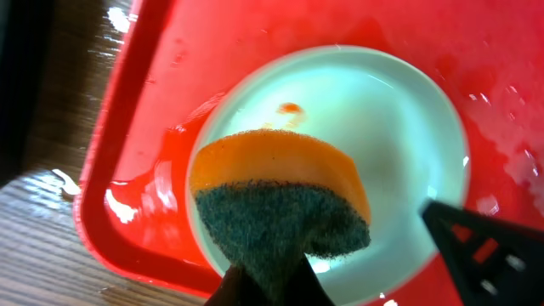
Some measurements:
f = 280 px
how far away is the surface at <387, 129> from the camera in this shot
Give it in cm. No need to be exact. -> Approx. 19 cm.
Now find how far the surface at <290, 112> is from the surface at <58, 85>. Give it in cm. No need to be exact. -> Approx. 14 cm.
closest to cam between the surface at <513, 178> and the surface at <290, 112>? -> The surface at <290, 112>.
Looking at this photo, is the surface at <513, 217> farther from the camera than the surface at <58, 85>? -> Yes.
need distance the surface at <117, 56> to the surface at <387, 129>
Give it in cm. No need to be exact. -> Approx. 18 cm.
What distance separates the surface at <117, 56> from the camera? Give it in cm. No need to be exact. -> Approx. 16 cm.
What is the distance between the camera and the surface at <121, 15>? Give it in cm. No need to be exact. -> Approx. 16 cm.
